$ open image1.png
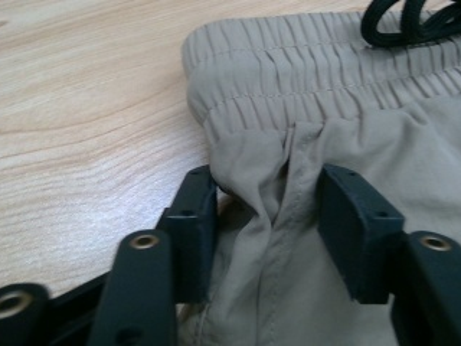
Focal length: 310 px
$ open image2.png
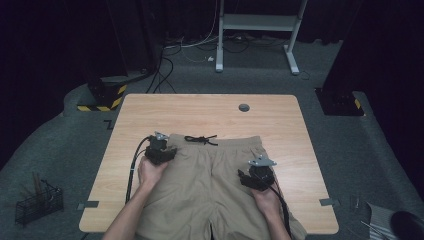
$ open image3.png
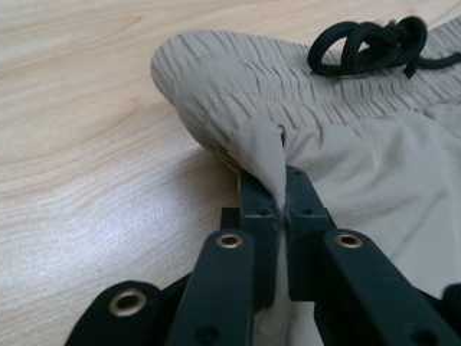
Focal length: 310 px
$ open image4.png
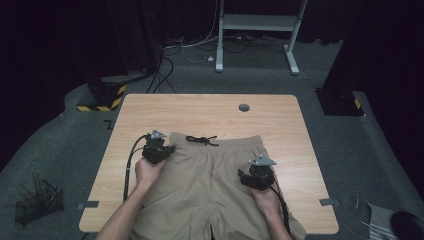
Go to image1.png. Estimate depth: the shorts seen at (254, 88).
11.7 cm
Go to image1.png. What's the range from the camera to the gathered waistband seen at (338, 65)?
12.5 cm
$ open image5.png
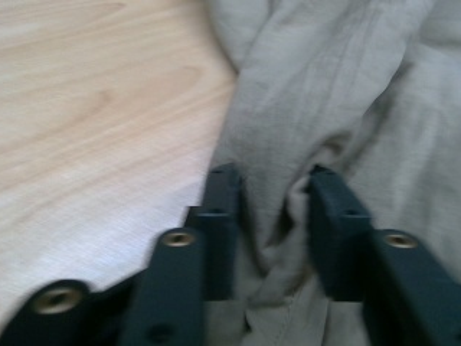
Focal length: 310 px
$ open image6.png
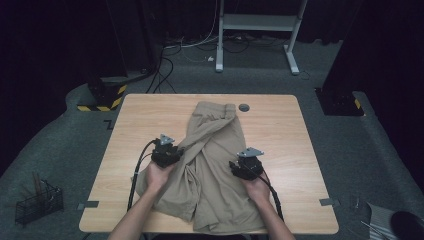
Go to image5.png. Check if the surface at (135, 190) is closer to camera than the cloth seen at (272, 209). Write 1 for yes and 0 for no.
0
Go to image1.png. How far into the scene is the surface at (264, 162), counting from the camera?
9.9 cm
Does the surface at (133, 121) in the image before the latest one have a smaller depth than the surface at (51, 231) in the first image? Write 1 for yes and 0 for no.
0
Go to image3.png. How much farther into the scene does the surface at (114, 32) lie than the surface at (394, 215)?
4.9 cm
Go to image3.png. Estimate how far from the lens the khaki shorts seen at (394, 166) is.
15.9 cm
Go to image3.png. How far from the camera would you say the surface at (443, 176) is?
15.9 cm
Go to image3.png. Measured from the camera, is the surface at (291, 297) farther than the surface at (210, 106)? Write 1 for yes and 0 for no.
0
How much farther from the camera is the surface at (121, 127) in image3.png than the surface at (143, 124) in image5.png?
2.6 cm
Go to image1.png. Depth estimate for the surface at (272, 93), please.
11.9 cm
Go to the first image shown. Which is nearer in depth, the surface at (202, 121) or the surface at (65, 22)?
the surface at (202, 121)
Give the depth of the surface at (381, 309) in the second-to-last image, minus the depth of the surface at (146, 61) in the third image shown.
-11.8 cm
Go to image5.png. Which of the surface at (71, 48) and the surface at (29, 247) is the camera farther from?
the surface at (71, 48)
